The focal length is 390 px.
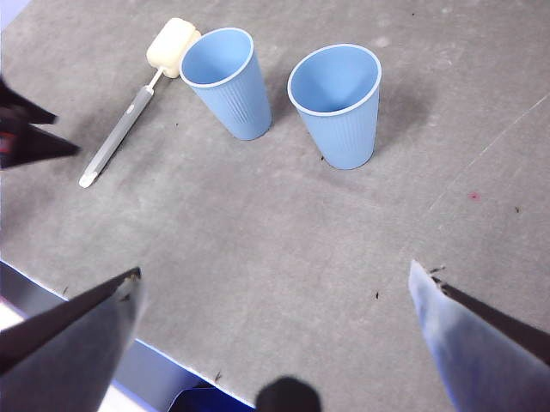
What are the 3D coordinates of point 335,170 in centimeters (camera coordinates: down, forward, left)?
(-3.8, 42.4, -5.9)

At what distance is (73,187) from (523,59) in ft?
1.854

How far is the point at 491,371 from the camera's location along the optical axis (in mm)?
93

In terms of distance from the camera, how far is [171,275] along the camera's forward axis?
1.374 ft

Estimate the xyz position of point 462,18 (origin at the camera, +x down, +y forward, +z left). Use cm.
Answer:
(-22.5, 46.9, -21.8)

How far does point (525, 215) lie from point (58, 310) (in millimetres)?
369

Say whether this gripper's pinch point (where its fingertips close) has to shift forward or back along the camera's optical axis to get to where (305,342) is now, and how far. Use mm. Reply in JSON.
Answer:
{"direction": "forward", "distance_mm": 216}

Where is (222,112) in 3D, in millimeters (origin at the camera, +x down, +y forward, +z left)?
(-102, 424, 65)

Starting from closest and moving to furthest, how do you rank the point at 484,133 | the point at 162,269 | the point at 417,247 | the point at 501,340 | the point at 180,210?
the point at 501,340 < the point at 417,247 < the point at 484,133 < the point at 162,269 < the point at 180,210

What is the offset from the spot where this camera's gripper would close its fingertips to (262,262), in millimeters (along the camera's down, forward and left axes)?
(33, 263, 20)

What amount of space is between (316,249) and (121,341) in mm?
287

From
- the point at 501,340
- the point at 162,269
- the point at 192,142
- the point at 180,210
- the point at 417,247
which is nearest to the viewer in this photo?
the point at 501,340

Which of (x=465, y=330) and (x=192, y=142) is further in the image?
(x=192, y=142)

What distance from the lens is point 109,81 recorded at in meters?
0.606

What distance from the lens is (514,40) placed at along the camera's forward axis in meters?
0.433

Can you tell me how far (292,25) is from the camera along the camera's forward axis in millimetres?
551

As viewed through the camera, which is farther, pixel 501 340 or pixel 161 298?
pixel 161 298

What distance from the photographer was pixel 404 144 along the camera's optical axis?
41.4cm

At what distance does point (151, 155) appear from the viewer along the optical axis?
510 mm

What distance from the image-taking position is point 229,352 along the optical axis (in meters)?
0.364

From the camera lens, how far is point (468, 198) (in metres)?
0.367

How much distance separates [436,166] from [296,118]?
0.173 m

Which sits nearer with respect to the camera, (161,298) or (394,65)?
(161,298)

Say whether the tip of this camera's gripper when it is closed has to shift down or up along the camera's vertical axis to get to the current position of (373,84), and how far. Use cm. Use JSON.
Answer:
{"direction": "up", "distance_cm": 13.3}

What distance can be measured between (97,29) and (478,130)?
642 mm

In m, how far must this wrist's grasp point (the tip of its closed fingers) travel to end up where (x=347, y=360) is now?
0.234

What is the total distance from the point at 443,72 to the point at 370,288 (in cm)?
26.4
